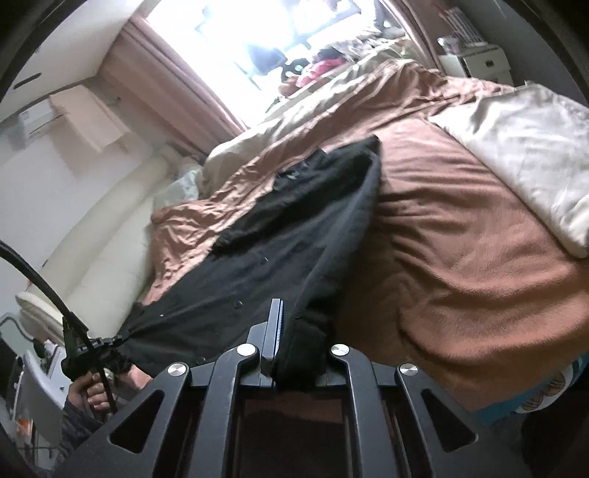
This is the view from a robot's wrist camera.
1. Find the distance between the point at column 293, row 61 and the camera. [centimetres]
169.5 centimetres
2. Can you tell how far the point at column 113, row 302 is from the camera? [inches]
37.1 inches
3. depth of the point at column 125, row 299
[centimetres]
100.7 centimetres
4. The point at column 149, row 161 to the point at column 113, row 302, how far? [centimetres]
125.6 centimetres
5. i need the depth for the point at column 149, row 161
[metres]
1.586 metres
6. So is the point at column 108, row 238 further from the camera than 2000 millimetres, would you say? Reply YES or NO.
NO
